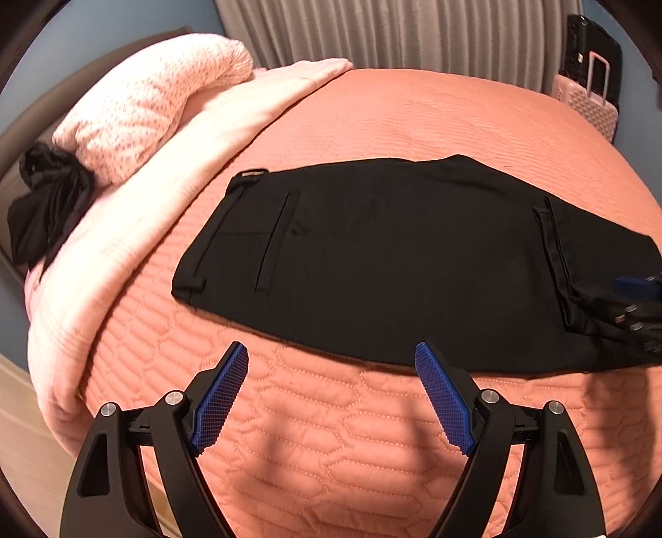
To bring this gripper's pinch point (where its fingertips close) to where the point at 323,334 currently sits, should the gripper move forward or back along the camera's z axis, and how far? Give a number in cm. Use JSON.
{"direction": "forward", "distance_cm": 4.9}

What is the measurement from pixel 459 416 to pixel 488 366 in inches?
4.23

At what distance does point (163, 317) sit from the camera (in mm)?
230

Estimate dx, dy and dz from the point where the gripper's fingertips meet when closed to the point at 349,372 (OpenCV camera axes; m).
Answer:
(0.012, 0.033, 0.044)

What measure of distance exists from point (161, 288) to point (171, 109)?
1.881 ft

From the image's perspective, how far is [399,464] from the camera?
0.425 feet

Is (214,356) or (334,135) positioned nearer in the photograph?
(214,356)

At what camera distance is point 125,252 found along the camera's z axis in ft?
0.850

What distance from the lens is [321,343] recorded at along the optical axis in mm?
176

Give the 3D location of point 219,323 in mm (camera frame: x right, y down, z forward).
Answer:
(-103, 41, 216)

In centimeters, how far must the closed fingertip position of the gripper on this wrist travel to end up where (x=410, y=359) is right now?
6.2

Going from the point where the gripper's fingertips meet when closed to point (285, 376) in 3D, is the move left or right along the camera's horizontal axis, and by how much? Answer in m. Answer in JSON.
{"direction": "left", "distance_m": 0.035}

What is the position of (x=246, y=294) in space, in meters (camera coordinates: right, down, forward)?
(-0.073, 0.014, 0.209)

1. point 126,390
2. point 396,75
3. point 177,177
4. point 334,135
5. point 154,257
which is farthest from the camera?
point 396,75

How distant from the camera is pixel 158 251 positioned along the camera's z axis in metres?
0.296

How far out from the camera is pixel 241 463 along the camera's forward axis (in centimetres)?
14.0

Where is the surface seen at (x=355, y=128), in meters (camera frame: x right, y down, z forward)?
(0.041, -0.274, 0.411)

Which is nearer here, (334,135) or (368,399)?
(368,399)

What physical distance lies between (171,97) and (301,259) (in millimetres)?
672

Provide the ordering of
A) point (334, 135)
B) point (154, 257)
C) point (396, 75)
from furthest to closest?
point (396, 75) > point (334, 135) > point (154, 257)

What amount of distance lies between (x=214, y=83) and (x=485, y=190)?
0.937 m

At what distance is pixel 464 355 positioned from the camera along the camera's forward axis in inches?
6.01

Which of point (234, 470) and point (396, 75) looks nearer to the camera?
point (234, 470)

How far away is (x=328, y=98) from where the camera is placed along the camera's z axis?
572mm

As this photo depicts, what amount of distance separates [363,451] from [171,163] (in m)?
0.539

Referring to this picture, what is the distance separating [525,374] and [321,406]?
0.510 ft

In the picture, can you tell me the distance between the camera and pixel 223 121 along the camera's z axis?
0.477m
